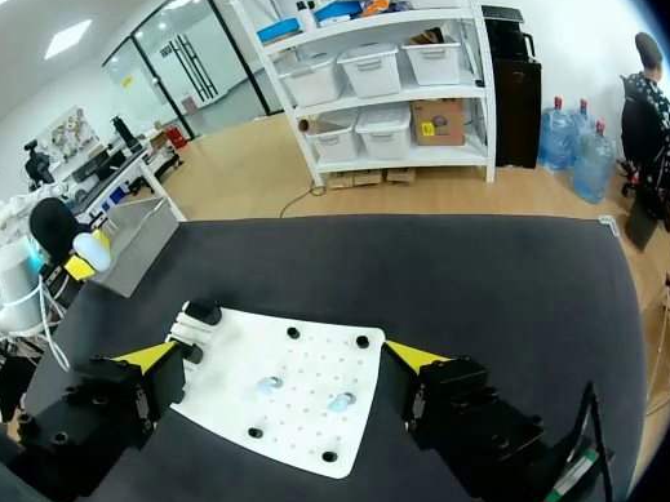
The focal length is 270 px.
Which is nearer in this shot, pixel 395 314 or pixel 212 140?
pixel 395 314

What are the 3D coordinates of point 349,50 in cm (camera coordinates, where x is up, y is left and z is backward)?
(111.7, -13.0, -123.6)

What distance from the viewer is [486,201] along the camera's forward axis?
135.3cm

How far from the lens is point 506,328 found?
0.24m

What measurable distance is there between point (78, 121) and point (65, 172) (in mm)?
893

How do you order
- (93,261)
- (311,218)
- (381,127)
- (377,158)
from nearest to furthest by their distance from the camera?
1. (93,261)
2. (311,218)
3. (381,127)
4. (377,158)

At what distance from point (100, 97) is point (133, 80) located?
0.70 metres

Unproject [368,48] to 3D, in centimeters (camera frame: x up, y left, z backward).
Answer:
(110.7, -23.6, -119.7)

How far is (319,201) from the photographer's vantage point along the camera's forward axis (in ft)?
5.73

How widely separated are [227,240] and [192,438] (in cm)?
33.6

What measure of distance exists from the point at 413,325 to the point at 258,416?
0.19 meters

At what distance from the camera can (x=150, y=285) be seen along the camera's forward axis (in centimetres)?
43.8

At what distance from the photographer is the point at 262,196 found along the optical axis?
6.530 feet

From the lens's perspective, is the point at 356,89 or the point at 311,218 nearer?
the point at 311,218

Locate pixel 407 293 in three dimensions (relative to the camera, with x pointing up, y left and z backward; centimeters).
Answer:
(-4.8, -8.4, -30.5)

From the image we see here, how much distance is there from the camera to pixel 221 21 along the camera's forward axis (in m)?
2.30

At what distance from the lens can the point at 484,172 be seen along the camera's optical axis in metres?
1.51

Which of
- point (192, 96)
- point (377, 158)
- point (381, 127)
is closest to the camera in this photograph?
point (381, 127)

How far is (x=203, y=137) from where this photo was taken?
12.371ft

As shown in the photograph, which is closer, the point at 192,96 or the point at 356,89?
the point at 356,89

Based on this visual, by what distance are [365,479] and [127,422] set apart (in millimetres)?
222

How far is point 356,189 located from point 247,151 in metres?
1.60

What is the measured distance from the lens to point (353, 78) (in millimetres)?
1164
